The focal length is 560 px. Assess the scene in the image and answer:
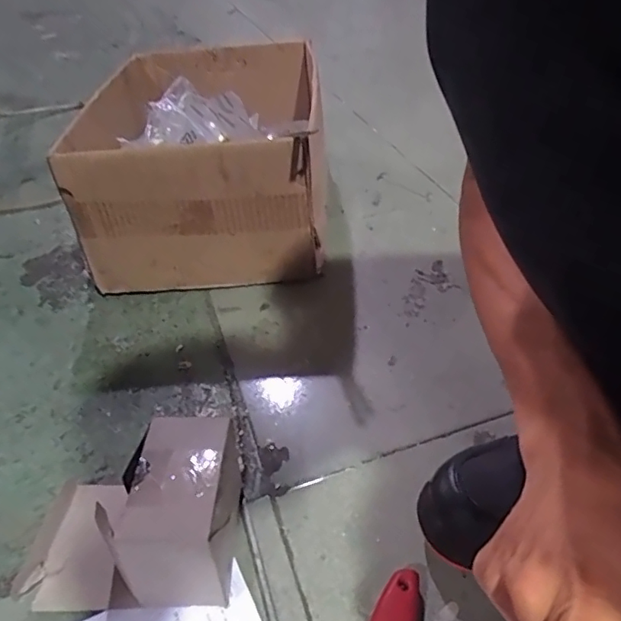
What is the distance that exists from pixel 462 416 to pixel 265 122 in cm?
56.1

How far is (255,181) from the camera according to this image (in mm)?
629

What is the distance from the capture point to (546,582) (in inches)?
8.53

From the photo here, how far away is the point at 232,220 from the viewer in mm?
662

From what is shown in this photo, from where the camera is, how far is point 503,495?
16.66 inches

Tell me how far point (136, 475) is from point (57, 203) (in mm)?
640

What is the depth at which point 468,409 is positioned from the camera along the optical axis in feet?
1.785

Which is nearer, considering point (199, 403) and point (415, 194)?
point (199, 403)

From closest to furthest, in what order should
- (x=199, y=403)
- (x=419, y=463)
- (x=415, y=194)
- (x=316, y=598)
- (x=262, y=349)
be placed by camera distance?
(x=316, y=598) < (x=419, y=463) < (x=199, y=403) < (x=262, y=349) < (x=415, y=194)

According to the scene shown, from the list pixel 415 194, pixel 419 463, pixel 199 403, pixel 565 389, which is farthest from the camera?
pixel 415 194

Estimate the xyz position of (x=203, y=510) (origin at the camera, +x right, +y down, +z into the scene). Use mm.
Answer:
(-73, 137, 381)

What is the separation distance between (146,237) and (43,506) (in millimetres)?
316

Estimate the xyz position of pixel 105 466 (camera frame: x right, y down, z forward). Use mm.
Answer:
(-192, 146, 521)

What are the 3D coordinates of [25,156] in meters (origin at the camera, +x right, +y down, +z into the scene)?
(-0.512, -0.276, 1.001)

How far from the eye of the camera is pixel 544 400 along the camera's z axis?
0.958 ft

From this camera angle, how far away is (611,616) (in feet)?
0.643

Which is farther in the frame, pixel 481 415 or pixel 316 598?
pixel 481 415

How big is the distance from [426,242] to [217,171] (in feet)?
1.024

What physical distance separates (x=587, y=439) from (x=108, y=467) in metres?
0.421

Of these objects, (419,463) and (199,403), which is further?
(199,403)

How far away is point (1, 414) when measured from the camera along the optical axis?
22.54 inches

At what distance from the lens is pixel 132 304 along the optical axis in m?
0.709

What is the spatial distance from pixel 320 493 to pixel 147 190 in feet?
1.237
